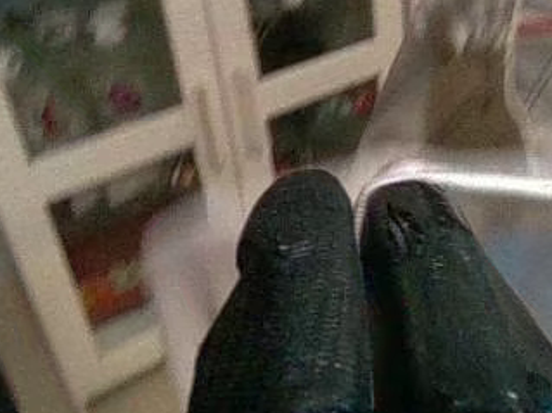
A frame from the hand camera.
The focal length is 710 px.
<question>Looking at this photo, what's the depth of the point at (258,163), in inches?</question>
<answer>44.6 inches</answer>
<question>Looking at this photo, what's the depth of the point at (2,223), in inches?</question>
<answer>37.7 inches</answer>
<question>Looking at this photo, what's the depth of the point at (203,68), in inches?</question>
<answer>39.9 inches</answer>
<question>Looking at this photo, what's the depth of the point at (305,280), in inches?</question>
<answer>2.7 inches</answer>
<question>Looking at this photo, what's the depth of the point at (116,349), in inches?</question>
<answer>45.0 inches</answer>
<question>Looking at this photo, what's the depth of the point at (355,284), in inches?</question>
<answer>2.8 inches</answer>
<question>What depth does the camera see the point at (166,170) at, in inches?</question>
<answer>43.6 inches</answer>
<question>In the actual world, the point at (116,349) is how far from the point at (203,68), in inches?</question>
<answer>18.5 inches</answer>
